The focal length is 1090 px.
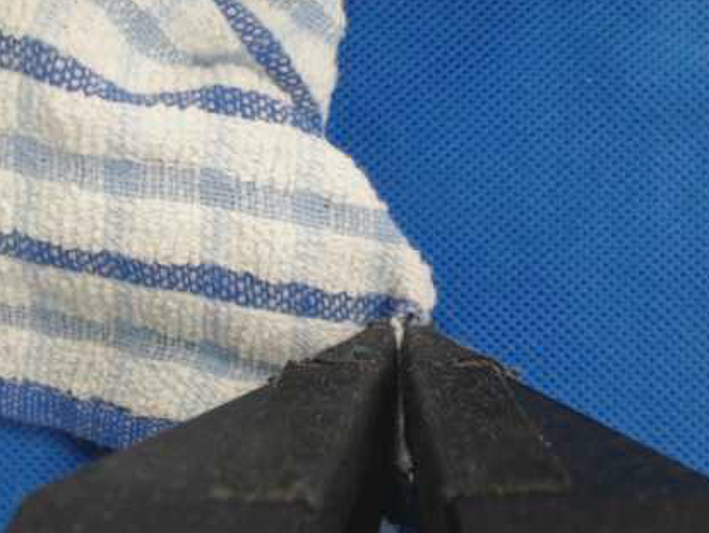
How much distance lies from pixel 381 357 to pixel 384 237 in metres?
0.03

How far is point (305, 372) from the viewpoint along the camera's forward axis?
12.5 cm

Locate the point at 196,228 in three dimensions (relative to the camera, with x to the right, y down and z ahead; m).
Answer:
(-0.022, -0.005, 0.150)

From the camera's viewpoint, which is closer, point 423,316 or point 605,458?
point 605,458

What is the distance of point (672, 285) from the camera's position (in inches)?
6.56

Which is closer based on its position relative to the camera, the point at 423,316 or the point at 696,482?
the point at 696,482

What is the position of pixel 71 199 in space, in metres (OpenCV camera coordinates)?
(-0.039, -0.009, 0.151)

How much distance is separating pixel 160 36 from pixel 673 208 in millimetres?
82

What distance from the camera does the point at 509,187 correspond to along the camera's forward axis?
0.559ft

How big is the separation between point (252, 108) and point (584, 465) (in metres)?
0.08

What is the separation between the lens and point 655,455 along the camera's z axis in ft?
0.31

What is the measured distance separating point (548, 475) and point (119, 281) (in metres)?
0.08

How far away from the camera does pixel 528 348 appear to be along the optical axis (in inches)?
6.51

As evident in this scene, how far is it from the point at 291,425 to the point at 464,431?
1.6 centimetres

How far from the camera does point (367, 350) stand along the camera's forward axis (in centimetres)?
13.3

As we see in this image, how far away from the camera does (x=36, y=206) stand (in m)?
0.15

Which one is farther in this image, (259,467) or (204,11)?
(204,11)

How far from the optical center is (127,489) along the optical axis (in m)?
0.09

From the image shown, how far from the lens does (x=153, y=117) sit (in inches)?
5.96

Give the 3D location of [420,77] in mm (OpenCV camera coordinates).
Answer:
(11, -30, 174)
